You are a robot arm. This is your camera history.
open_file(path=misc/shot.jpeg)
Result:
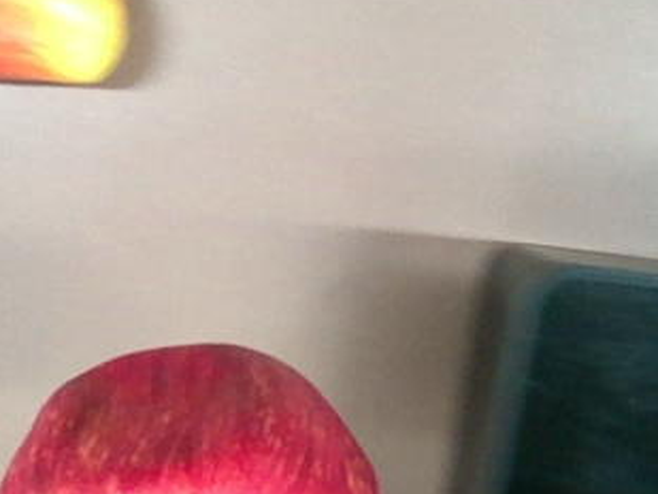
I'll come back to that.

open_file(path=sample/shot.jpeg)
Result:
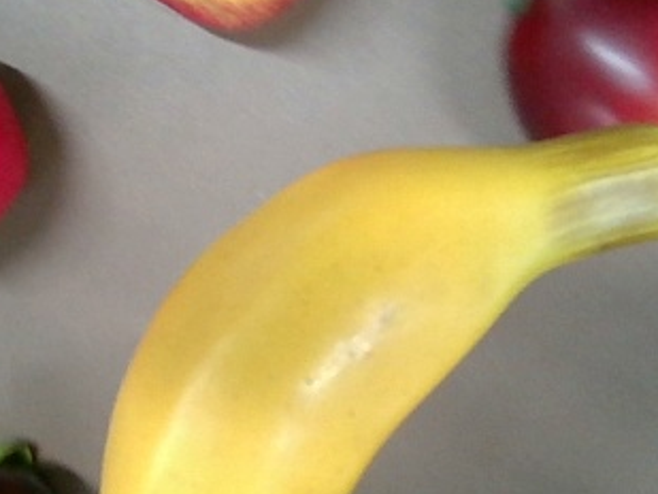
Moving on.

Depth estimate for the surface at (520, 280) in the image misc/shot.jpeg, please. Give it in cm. I'd estimate 34.2 centimeters.
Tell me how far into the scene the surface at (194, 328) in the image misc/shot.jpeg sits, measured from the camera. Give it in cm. About 35.5 centimeters.
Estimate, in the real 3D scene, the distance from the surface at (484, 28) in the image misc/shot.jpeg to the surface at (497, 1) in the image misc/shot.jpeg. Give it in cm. Roughly 1.1 centimeters.
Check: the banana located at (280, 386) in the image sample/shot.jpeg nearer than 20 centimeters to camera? Yep.
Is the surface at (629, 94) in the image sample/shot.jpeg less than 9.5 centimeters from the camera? Nope.
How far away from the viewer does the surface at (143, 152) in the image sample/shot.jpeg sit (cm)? I'd estimate 29.6 centimeters.
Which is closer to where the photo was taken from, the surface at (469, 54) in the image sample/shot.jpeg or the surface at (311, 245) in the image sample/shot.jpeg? The surface at (311, 245) in the image sample/shot.jpeg is nearer the lens.
